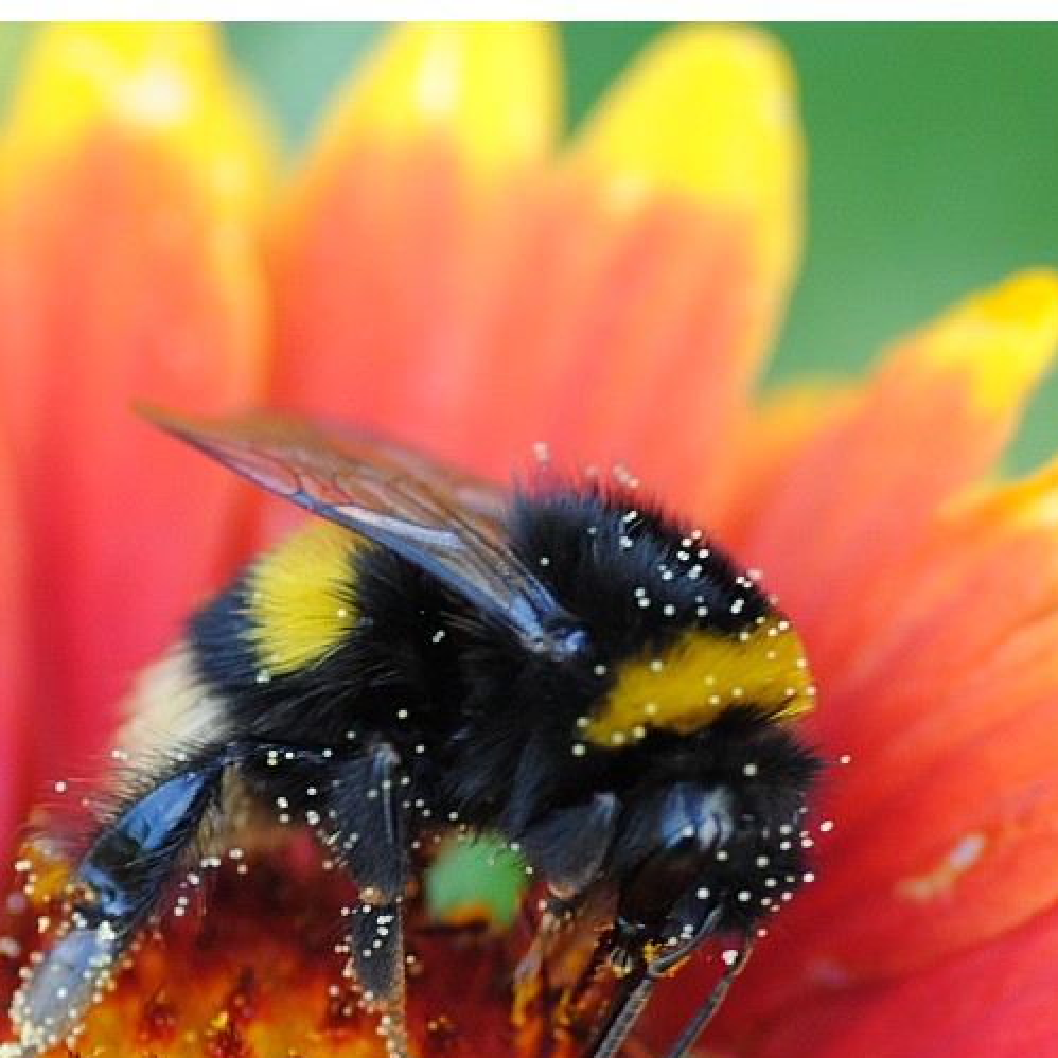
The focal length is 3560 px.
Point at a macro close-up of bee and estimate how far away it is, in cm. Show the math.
Position in the image: (450, 736)
Edge pixels: (117, 774), (808, 696)
Size in pixels = √((808 − 117)² + (774 − 696)²) = 695 px
True size ≈ 1.5 cm
Distance from the camera = focal length × true size / size in pixels = 3560 × 1.5 / 695 = 7.7 cm
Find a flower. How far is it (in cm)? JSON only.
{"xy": [917, 1033], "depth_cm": 8.5}
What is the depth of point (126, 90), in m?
0.09
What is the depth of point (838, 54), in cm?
10.0
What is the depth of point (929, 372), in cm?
8.9
